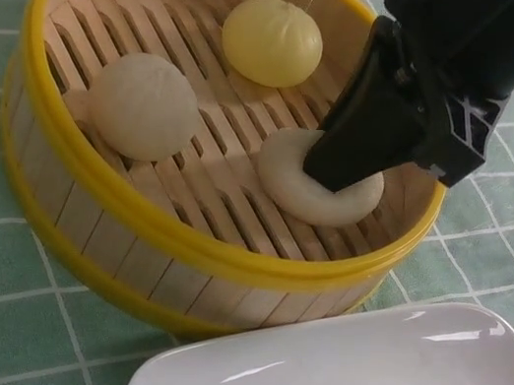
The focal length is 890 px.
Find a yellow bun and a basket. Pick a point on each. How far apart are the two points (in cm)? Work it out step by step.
Yellow bun: at (273, 40), depth ≈ 46.8 cm
Basket: at (168, 229), depth ≈ 36.8 cm
Gap across the image ≈ 11.9 cm
Depth gap = 46.8 − 36.8 = 10.0 cm
Distance = √(gap across the image² + depth gap²) = √(11.9² + 10.0²) = 15.5 cm
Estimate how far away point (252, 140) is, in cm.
47.1
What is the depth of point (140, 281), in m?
0.39
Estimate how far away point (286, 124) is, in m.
0.49
